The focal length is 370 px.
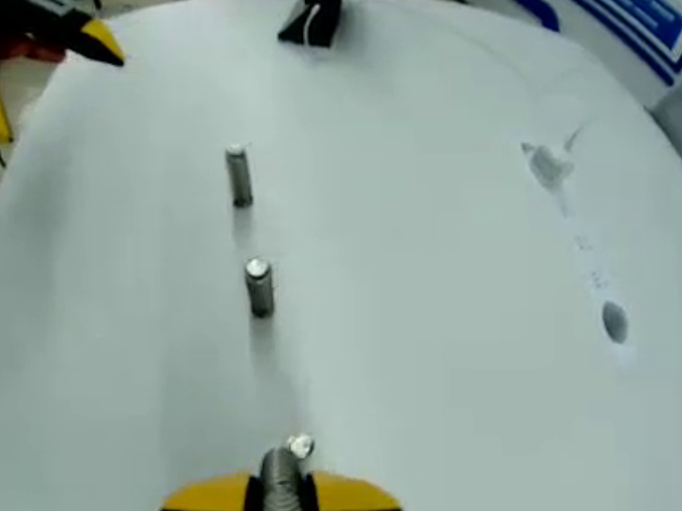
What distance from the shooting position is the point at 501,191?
0.332 m

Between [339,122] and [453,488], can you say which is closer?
[453,488]

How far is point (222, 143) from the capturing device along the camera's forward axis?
12.42 inches

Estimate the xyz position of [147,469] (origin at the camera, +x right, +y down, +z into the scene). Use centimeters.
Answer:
(-11.4, 12.8, 17.3)

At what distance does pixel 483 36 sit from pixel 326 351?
630 mm

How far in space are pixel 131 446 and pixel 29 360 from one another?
0.356 ft

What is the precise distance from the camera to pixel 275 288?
0.816 ft

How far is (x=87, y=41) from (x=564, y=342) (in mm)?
433

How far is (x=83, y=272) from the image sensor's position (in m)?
0.233

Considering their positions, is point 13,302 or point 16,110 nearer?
point 13,302

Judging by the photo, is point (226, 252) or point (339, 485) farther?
point (226, 252)

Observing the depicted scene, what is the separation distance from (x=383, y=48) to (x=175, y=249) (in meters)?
0.390

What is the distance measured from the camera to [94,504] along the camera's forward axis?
152mm

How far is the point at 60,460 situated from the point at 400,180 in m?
0.342

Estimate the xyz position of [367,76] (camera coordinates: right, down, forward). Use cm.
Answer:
(3.7, -21.2, 40.2)

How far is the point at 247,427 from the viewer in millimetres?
198

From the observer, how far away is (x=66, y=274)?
22.9cm

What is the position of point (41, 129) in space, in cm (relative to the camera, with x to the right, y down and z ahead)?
(-34.2, -16.6, 31.5)

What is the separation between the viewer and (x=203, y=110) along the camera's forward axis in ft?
1.116

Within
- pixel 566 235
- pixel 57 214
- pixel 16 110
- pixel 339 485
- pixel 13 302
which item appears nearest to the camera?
pixel 339 485

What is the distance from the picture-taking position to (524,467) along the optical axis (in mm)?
206

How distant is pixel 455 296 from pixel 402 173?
12.0 centimetres

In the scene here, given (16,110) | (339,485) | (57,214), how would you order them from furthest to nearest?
(16,110) > (57,214) > (339,485)
